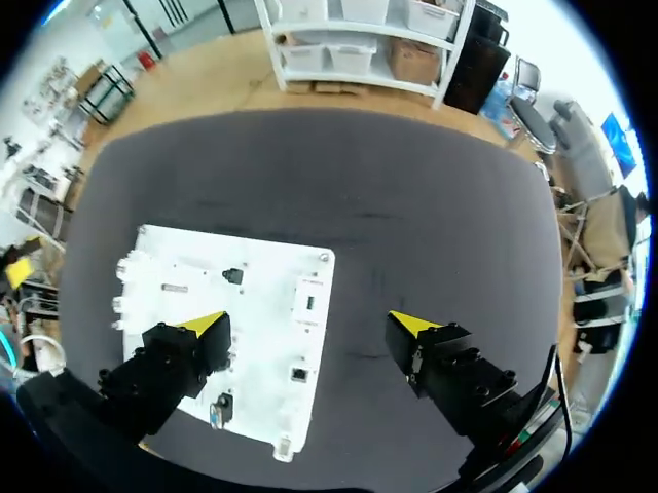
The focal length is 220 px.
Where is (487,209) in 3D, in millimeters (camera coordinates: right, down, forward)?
(247, -45, 242)

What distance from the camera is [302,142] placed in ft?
0.93

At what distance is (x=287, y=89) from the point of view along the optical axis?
3.870ft

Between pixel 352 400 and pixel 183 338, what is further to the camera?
pixel 352 400

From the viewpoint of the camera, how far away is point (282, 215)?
10.05 inches

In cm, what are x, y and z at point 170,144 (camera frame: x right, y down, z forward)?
(-27.3, -17.9, 30.8)

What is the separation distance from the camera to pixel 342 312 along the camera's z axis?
223 mm

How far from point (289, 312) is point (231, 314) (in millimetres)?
66

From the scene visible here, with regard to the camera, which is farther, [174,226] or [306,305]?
[174,226]

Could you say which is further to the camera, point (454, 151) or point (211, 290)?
point (454, 151)

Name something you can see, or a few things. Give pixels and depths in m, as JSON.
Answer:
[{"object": "multi-pin plug", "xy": [218, 413], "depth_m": 0.150}, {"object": "board", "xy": [257, 307], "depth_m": 0.221}]

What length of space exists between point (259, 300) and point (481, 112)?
174.0 centimetres

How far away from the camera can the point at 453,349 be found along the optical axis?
0.06 metres

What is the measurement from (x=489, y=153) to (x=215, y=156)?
0.46 meters

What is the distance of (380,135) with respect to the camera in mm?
279

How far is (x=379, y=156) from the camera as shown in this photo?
27.0cm

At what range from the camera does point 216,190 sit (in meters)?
0.27

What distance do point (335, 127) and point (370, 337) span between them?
0.920ft
